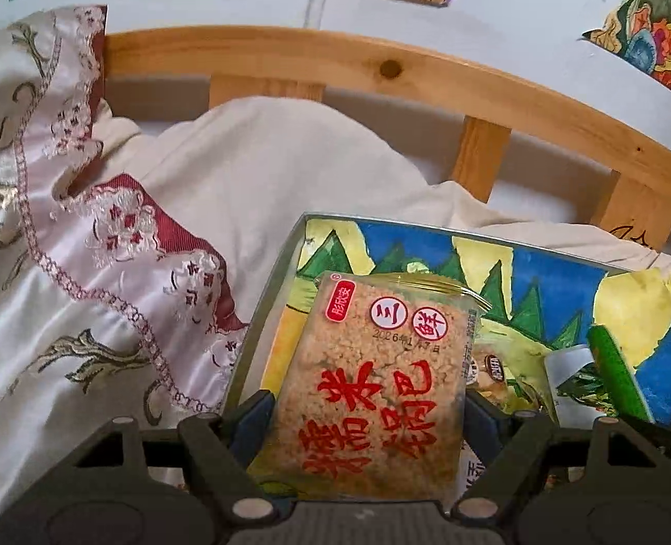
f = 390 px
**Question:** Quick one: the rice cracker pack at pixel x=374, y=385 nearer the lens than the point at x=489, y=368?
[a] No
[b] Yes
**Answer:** [b]

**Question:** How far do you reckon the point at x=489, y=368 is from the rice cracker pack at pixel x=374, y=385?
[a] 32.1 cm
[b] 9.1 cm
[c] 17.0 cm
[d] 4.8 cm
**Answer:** [b]

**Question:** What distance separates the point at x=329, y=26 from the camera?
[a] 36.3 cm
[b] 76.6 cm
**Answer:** [a]

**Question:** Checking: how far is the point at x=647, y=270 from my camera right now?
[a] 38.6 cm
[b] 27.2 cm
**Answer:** [b]

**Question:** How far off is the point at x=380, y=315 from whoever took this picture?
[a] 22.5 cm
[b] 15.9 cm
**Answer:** [b]

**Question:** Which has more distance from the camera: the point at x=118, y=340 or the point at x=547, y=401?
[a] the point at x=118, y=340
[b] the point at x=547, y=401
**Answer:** [b]

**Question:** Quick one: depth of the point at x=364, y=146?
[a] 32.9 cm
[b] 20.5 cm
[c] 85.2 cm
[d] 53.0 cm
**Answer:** [a]

